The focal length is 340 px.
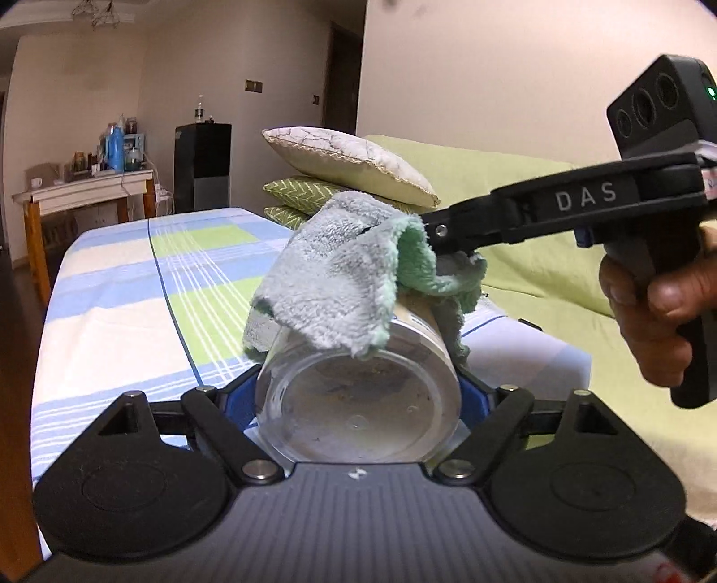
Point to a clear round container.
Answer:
(358,403)

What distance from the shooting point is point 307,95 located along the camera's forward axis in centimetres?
255.4

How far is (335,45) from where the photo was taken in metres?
2.604

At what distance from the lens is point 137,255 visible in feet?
1.523

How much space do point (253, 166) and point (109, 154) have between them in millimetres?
1217

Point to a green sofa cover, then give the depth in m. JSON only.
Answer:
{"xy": [539, 271], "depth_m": 1.003}

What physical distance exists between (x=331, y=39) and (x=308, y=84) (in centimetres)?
59.7

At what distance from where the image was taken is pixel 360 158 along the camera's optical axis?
2.623ft

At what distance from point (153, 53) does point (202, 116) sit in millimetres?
1620

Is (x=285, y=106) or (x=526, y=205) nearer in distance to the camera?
(x=526, y=205)

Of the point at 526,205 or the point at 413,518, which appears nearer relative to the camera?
the point at 413,518

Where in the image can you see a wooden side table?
(81,188)

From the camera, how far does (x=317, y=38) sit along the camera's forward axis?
7.779 feet

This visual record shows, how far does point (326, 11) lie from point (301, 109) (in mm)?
1090

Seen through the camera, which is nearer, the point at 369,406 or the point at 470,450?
the point at 470,450

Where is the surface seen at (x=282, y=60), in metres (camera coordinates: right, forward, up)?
(-0.641, 2.191, 1.908)

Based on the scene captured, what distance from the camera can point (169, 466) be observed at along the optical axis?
56mm

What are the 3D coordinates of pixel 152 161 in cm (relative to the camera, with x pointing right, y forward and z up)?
(-208.4, 268.1, 132.4)

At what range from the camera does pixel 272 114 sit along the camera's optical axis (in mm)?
2334

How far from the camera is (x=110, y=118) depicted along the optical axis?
247.0cm
